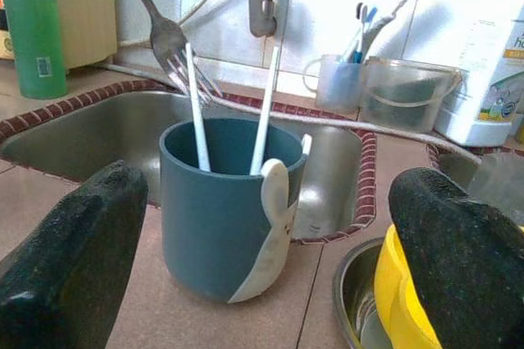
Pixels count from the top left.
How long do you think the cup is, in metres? I'd say 0.114 m.
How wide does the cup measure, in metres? My estimate is 0.074 m.
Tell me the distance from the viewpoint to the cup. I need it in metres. It's roughly 0.186 m from the lens.
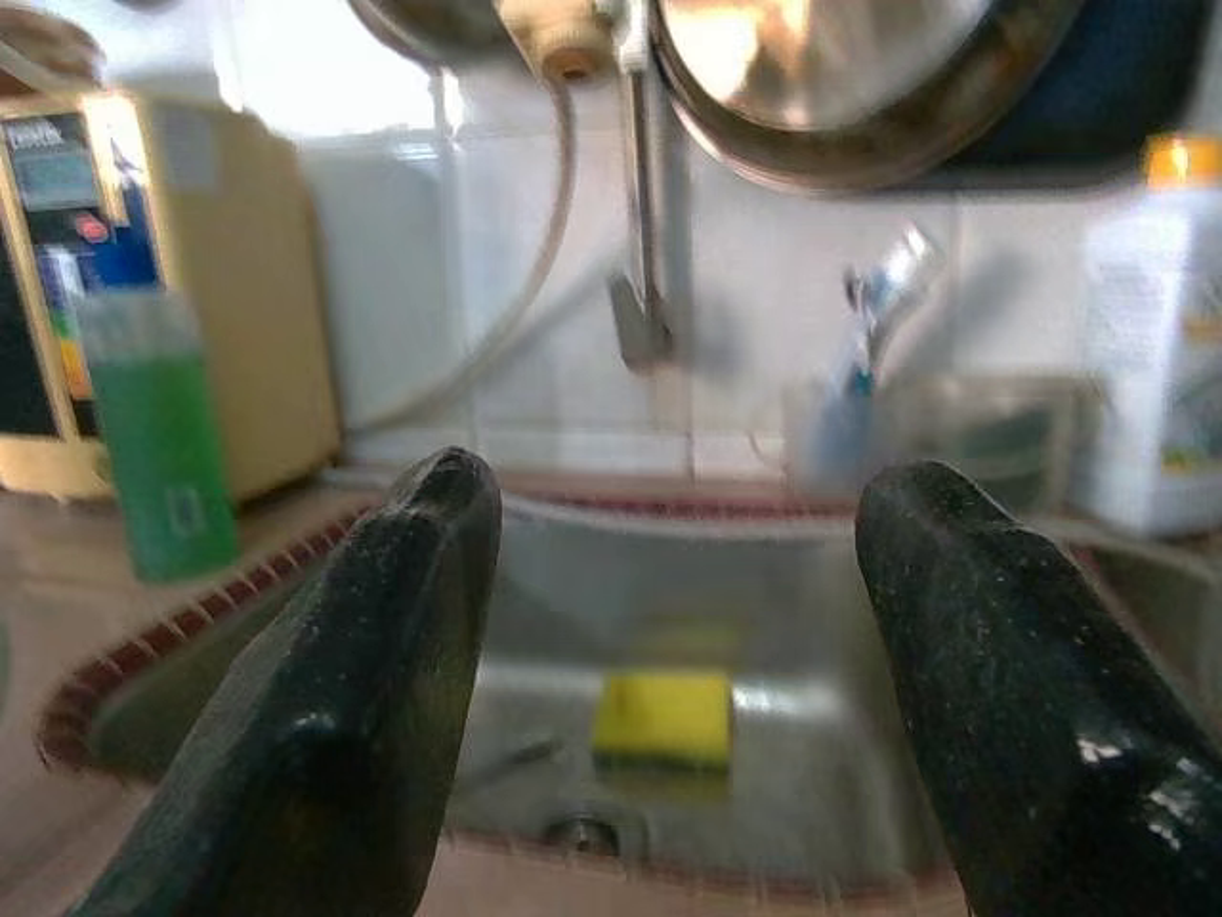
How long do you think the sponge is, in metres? I'd say 0.098 m.
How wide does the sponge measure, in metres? My estimate is 0.067 m.
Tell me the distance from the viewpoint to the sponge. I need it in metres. It's roughly 0.540 m from the lens.
